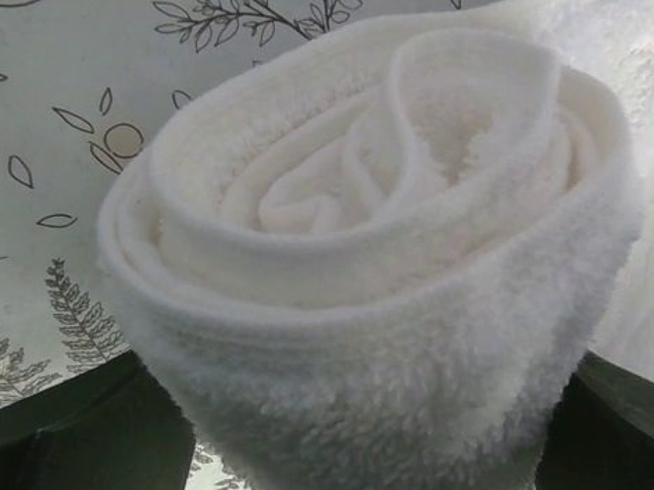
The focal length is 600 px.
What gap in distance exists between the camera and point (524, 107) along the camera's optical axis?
3.80 inches

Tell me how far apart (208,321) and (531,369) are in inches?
1.87

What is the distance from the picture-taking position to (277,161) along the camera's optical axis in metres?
0.104

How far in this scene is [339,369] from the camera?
0.078m

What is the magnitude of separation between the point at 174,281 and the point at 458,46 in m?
0.067

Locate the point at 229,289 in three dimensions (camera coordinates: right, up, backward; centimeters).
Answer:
(-1.4, -0.6, -8.6)

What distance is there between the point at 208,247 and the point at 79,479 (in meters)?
0.037

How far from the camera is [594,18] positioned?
137mm

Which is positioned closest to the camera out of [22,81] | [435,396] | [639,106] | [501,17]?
[435,396]

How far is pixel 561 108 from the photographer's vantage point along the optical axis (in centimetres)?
9.7

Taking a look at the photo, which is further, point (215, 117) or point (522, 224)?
point (215, 117)

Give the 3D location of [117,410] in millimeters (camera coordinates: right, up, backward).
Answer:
(-33, -26, -97)

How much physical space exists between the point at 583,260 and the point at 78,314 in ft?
0.352

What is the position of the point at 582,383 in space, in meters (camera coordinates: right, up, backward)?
(0.043, -0.024, -0.098)

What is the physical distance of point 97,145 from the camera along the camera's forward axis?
0.119 m

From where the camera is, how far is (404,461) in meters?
0.085

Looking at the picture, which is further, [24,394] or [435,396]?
[24,394]

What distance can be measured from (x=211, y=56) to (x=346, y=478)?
8.1 centimetres

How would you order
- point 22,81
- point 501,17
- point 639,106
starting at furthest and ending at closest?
point 639,106 > point 501,17 > point 22,81

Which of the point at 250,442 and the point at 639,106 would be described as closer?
the point at 250,442

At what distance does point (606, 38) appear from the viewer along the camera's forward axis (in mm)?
140

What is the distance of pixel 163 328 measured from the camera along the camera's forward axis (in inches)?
3.38

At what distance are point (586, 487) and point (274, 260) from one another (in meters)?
0.063
